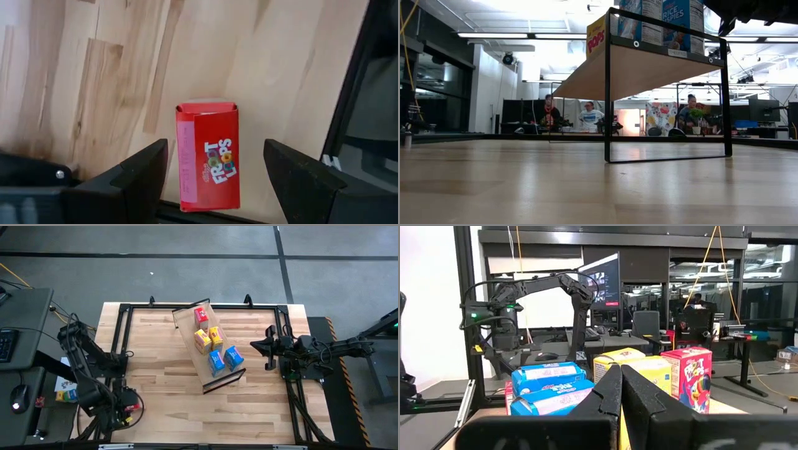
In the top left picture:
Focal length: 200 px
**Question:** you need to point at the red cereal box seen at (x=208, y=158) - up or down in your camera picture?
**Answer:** Judging by the wrist camera, the tool tip reaches alignment with the red cereal box seen at (x=208, y=158) by moving down.

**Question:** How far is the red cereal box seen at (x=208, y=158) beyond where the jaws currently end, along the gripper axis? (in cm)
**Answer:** The approach-axis offset between the TCP and the red cereal box seen at (x=208, y=158) is 1.7cm.

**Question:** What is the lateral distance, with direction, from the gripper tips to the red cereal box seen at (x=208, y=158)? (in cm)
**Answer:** Compared with the fingertips, the red cereal box seen at (x=208, y=158) sits off to the side by 0.5cm to the left.

